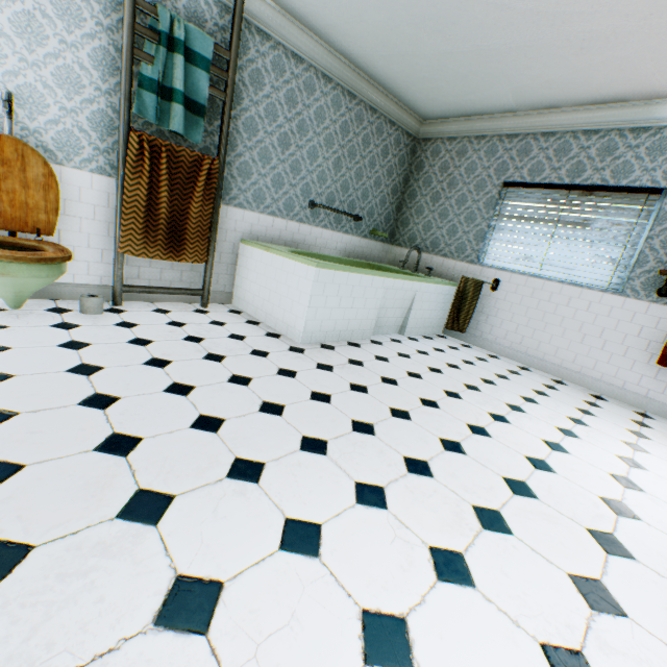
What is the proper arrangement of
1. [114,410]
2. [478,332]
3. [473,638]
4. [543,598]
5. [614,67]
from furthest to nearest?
[478,332] → [614,67] → [114,410] → [543,598] → [473,638]

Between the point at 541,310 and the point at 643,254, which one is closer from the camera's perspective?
the point at 643,254

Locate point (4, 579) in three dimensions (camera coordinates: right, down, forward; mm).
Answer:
(-905, 678, 917)

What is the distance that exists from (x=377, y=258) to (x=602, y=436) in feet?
13.7

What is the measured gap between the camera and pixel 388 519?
4.67ft

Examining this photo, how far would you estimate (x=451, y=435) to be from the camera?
2.25m

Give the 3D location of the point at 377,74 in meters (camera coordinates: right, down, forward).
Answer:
(0.57, -3.36, 4.32)

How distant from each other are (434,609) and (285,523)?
579 mm

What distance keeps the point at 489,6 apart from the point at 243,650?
4.38 m

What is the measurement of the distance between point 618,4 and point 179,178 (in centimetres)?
386

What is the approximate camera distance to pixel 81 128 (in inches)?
111

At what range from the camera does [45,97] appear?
2.62 m

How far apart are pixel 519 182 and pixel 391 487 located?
4.69 meters

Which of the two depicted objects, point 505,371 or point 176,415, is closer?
point 176,415

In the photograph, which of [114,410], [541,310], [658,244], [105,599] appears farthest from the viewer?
[541,310]

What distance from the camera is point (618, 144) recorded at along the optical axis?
3.85 metres

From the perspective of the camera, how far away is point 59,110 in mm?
2705

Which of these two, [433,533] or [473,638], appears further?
[433,533]

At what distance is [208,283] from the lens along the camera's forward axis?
12.5ft

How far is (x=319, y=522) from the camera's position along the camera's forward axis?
1.33 m

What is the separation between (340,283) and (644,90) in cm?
372

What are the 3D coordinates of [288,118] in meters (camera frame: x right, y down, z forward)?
(-0.54, -2.59, 4.01)

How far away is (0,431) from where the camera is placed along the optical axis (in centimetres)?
142
